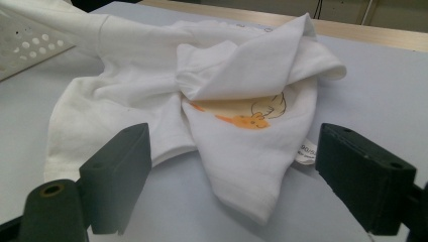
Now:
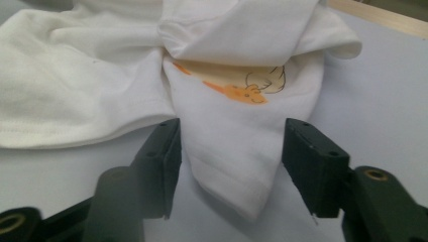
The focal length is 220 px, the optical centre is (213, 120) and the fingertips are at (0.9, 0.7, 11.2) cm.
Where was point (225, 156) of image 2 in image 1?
[238, 173]
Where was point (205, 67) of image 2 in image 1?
[216, 103]
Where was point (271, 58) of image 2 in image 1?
[268, 90]
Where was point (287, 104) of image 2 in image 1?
[286, 126]
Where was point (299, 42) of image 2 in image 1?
[290, 73]
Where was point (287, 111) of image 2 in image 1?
[286, 132]
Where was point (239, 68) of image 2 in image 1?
[244, 100]
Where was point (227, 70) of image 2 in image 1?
[235, 103]
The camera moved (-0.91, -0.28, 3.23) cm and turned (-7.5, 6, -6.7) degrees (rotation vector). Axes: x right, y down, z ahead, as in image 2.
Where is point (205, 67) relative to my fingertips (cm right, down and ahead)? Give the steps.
Match in image 1: (216, 103)
Lens distortion: small
Corrected for the turn = (216, 103) rotated by (7.5, -6, 6.7) degrees = (196, 73)
Shift in x = 196 - 205 = -9 px, too small to triangulate
Estimated depth ≈ 16.8 cm
Right of the camera = (x - centre x) * depth / focal length = (205 - 213) * 16.8 / 220 = -0.6 cm
Down from the camera = (y - centre y) * depth / focal length = (67 - 120) * 16.8 / 220 = -4.0 cm
From the fingertips = (right, down, depth) - fingertips = (-0.6, -4.0, 16.8) - (0.9, 0.7, 11.2) = (-1.5, -4.7, 5.6) cm
Is that point where the fingertips would close? no
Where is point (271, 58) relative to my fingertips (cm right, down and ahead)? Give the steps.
Match in image 1: (268, 90)
Lens distortion: small
Corrected for the turn = (268, 90) rotated by (7.5, -6, 6.7) degrees = (250, 66)
Shift in x = 250 - 271 = -21 px
Pixels from centre = 250 - 213 = 37 px
Depth = (focal length * move right - pixels from centre * move ahead) / shift = (220 * (-0.91) - 37 * 3.23) / (-21) = (-200.2 - 119.51) / (-21) = -319.71 / (-21) = 15.2 cm
Right of the camera = (x - centre x) * depth / focal length = (271 - 213) * 15.2 / 220 = 4.0 cm
Down from the camera = (y - centre y) * depth / focal length = (58 - 120) * 15.2 / 220 = -4.3 cm
From the fingertips = (right, down, depth) - fingertips = (4.0, -4.3, 15.2) - (0.9, 0.7, 11.2) = (3.1, -5.0, 4.0) cm
Is that point where the fingertips would close? no
